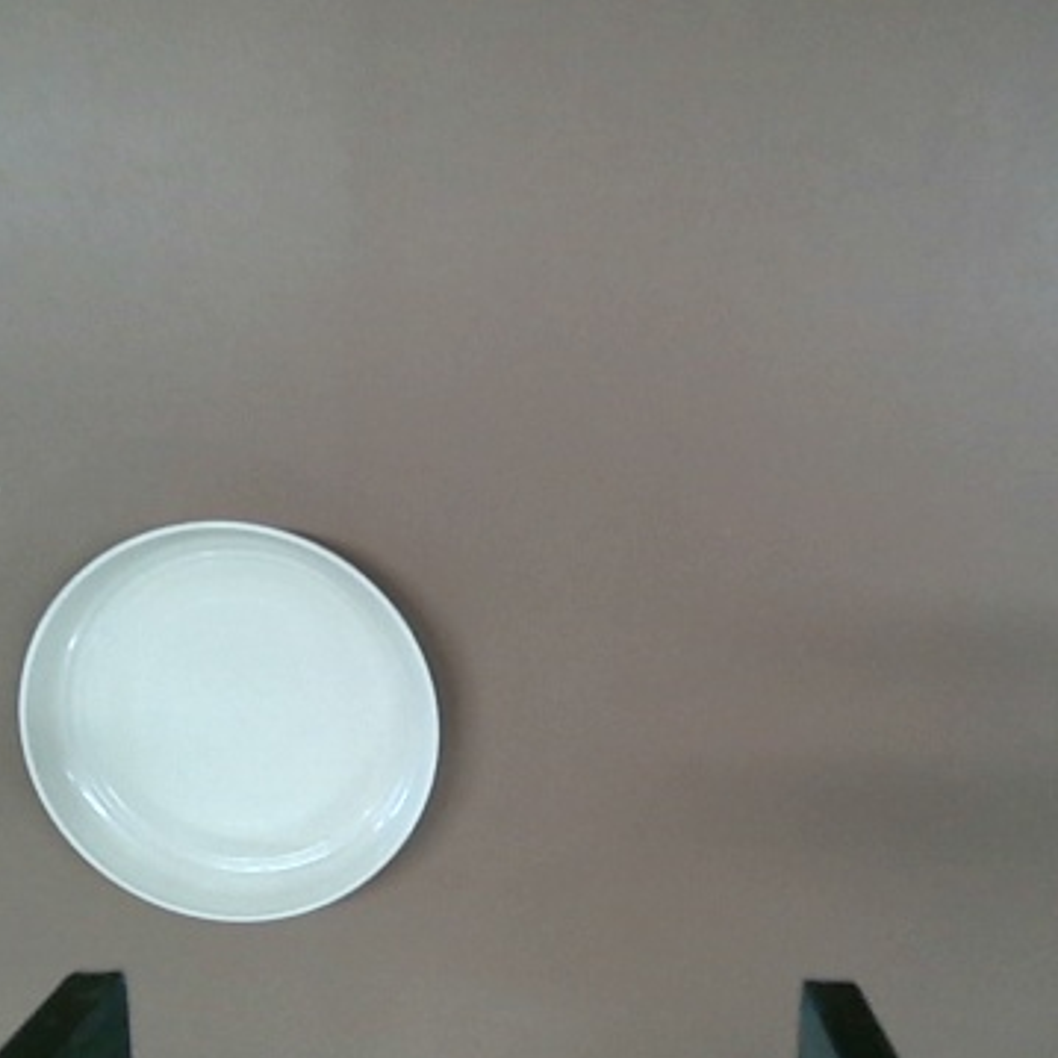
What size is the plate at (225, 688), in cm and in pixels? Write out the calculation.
True size ≈ 19.8 cm
Edges: (22, 722), (437, 722)
Apparent size = 437 − 22 = 415 px
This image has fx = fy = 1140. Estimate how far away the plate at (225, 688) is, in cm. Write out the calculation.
Depth = focal length × true size / apparent size = 1140 × 19.8 / 415 = 54.4 cm
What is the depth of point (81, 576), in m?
0.52
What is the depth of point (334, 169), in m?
0.51
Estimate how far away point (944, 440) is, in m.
0.54
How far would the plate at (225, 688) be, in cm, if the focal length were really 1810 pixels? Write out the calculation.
Depth = focal length × true size / apparent size = 1810 × 19.8 / 415 = 86.4 cm
